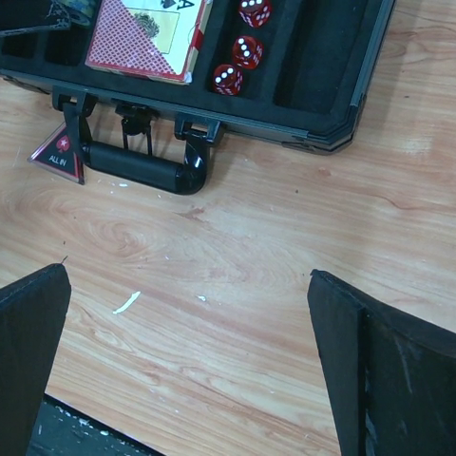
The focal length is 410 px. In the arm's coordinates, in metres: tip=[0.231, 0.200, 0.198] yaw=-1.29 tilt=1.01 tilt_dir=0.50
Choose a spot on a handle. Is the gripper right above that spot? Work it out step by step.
Handle: pixel (178, 178)
Where the gripper would land: (274, 270)
Gap right in the image: about -0.072 m
Gap up in the image: about 0.074 m
Image right, in the arm's axes = (cos(yaw), sin(yaw)) = (cos(-1.29), sin(-1.29)) = (0.277, -0.961)
Image up, in the arm's axes = (-sin(yaw), cos(yaw)) = (0.961, 0.277)
Move = gap right * image right + gap up * image up = -0.072 * (0.277, -0.961) + 0.074 * (0.961, 0.277) = (0.051, 0.090) m
New position = tip + move = (0.231, 0.200) + (0.051, 0.090) = (0.282, 0.290) m
Length of the move = sqrt(0.051^2 + 0.090^2) = 0.103 m
Lined up (within 0.02 m)? 0.103 >= 0.02, so no
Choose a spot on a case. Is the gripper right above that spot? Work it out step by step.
Case: pixel (297, 104)
Where the gripper would land: (274, 270)
Gap right in the image: about 0.026 m
Gap up in the image: about 0.118 m
Image right, in the arm's axes = (cos(yaw), sin(yaw)) = (cos(-1.29), sin(-1.29)) = (0.277, -0.961)
Image up, in the arm's axes = (-sin(yaw), cos(yaw)) = (0.961, 0.277)
Move = gap right * image right + gap up * image up = 0.026 * (0.277, -0.961) + 0.118 * (0.961, 0.277) = (0.121, 0.008) m
New position = tip + move = (0.231, 0.200) + (0.121, 0.008) = (0.352, 0.208) m
Length of the move = sqrt(0.121^2 + 0.008^2) = 0.121 m
Lined up (within 0.02 m)? 0.121 >= 0.02, so no
